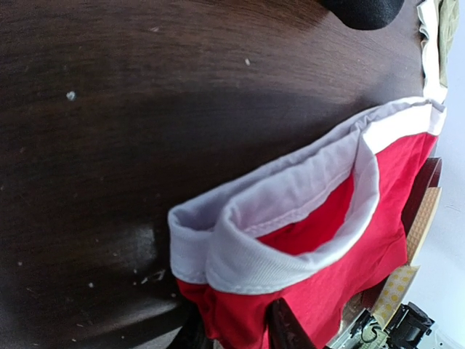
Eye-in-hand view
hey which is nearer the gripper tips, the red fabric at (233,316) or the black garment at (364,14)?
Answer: the red fabric
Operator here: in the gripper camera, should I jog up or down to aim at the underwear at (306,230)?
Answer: up
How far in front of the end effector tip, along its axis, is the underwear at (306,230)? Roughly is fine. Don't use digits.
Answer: eighteen millimetres
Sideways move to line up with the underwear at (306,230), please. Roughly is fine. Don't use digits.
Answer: right: twenty-seven millimetres
